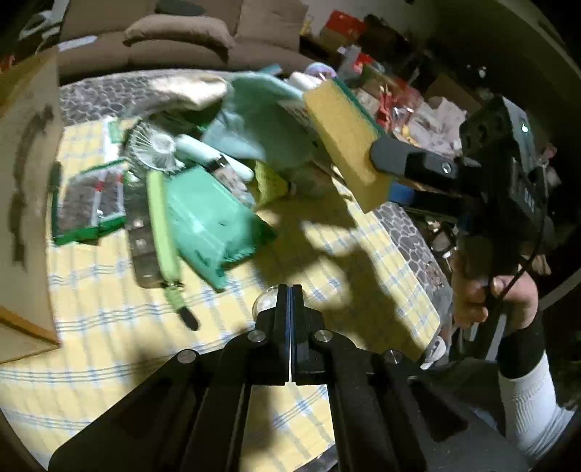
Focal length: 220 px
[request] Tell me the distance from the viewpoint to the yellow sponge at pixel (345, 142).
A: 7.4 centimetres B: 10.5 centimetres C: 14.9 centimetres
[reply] B: 10.5 centimetres
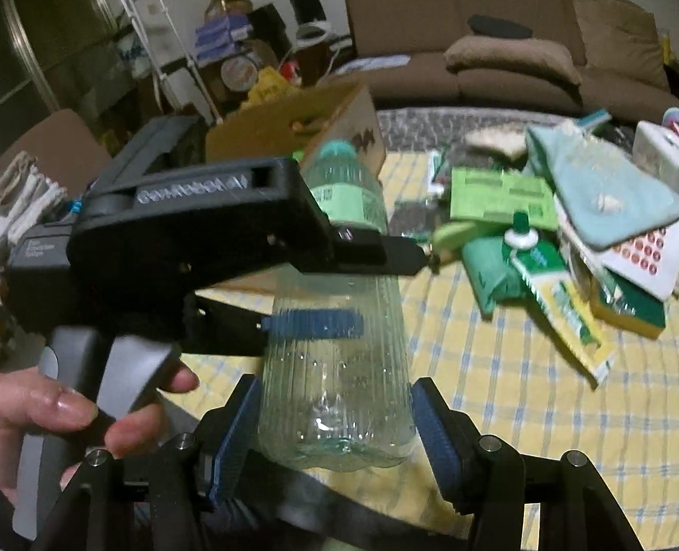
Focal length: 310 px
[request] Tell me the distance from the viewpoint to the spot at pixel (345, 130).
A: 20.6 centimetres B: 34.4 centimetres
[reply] B: 34.4 centimetres
